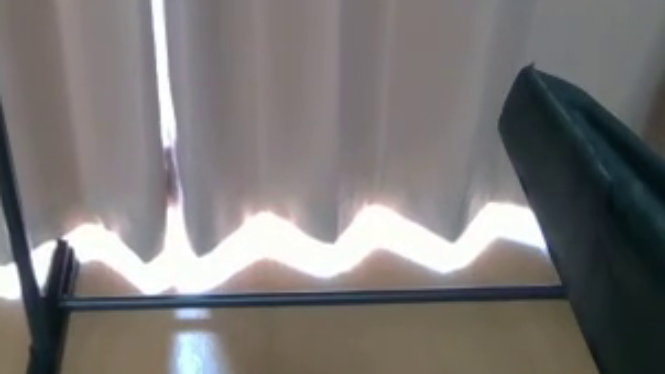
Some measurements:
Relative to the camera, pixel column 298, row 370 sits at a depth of 37.1 in.
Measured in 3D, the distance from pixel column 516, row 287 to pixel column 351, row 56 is 16.0 in.
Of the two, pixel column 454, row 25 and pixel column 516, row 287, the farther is pixel column 516, row 287.
